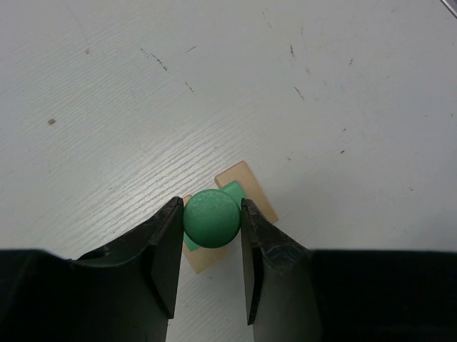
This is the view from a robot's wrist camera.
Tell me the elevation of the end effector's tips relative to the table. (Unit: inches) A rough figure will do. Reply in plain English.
The drop is 4 inches.
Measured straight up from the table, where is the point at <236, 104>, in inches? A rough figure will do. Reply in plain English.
Its height is 0 inches.
